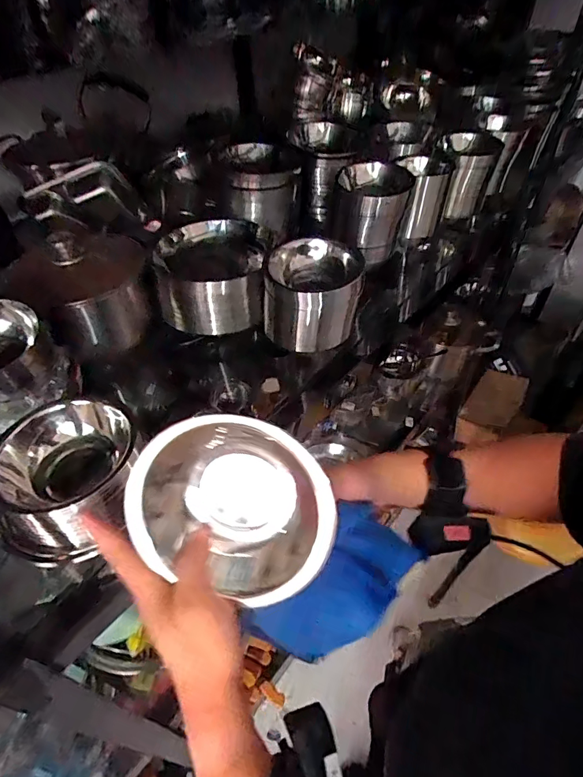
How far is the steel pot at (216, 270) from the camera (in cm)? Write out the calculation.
Endpoints: (210, 219), (210, 336)
Actual size ≈ 19.2 cm
Size in the image = 336 - 219 = 117 px
Focal length ≈ 420 px
Distance from the camera = focal length × actual size / size in the image = 420 × 19.2 / 117 = 68.9 cm
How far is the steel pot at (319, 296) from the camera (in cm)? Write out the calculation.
Endpoints: (313, 238), (313, 354)
Actual size ≈ 16.7 cm
Size in the image = 354 - 238 = 116 px
Distance from the camera = focal length × actual size / size in the image = 420 × 16.7 / 116 = 60.5 cm
